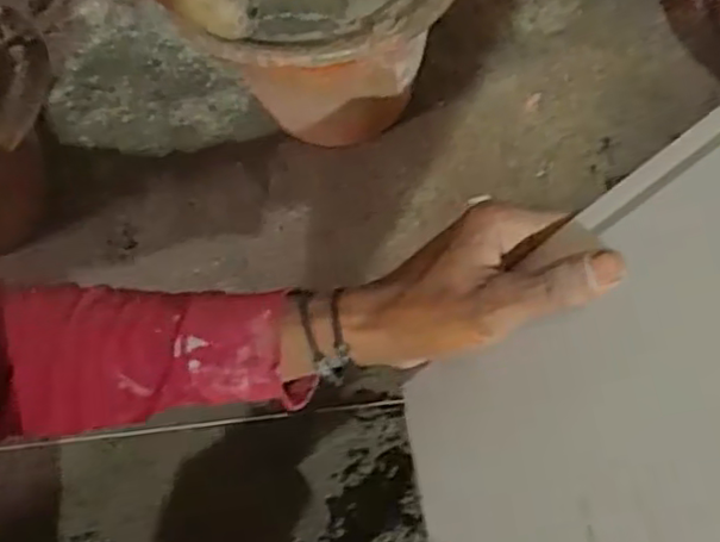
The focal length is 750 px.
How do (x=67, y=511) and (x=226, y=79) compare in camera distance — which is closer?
(x=67, y=511)

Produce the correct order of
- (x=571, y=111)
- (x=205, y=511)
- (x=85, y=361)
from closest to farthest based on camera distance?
1. (x=85, y=361)
2. (x=205, y=511)
3. (x=571, y=111)

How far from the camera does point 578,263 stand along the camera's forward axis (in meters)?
0.333

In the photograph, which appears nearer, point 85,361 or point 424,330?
point 424,330

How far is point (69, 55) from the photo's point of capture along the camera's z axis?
0.847 m

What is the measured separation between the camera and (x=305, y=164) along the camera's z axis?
2.497ft

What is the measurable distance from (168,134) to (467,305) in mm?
530

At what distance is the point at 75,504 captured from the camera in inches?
24.79

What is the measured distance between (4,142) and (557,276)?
0.472 m

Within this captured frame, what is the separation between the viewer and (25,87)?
2.183 feet

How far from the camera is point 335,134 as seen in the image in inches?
31.68

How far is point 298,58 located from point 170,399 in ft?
1.012

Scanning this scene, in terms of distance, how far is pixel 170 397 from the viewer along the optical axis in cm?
41.0

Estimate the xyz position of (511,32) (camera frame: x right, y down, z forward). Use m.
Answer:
(0.167, -0.264, 0.810)

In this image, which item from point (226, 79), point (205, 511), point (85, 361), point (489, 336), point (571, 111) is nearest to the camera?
point (489, 336)

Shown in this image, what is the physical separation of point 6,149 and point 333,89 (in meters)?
0.274

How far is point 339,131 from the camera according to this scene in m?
0.803

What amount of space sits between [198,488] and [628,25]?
630mm

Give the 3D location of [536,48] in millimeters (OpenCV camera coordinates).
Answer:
(194, -245, 805)

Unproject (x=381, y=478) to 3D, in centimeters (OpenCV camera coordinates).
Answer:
(1.8, 16.4, 60.6)

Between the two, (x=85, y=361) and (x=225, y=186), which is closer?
(x=85, y=361)

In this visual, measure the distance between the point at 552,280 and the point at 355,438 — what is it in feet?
1.069

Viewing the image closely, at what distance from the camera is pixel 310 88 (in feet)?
2.243
